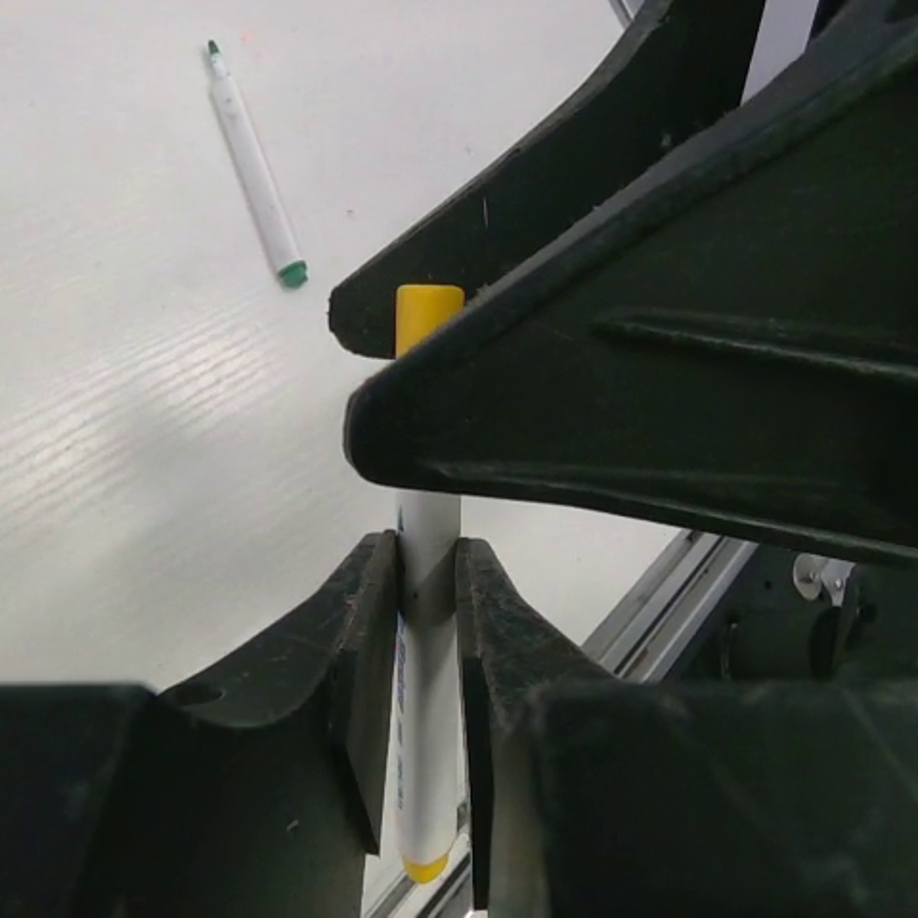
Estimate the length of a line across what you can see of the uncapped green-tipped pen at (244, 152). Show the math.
True size ≈ 11.2 cm
Opposite edges: (206, 52), (296, 288)
Size in pixels = √((296 - 206)² + (288 - 52)²) = 253 px
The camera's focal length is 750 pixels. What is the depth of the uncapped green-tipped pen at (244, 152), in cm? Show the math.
Distance from the camera = focal length · true size / size in pixels = 750 · 11.2 / 253 = 33.2 cm
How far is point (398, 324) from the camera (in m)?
0.133
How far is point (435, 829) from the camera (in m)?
0.155
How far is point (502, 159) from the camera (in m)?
0.143
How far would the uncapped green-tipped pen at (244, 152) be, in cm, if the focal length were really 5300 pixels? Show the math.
Distance from the camera = focal length · true size / size in pixels = 5300 · 11.2 / 253 = 234.6 cm
